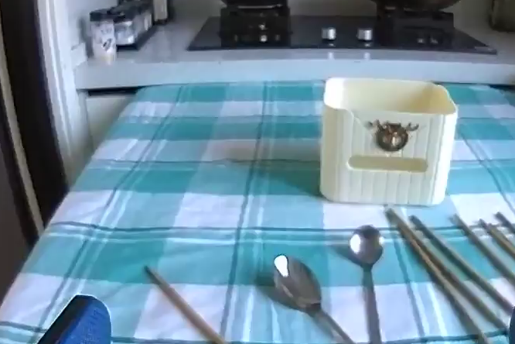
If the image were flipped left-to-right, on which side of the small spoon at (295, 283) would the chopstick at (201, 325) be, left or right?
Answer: Right
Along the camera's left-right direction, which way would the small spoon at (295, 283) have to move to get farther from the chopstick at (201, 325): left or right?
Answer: Right
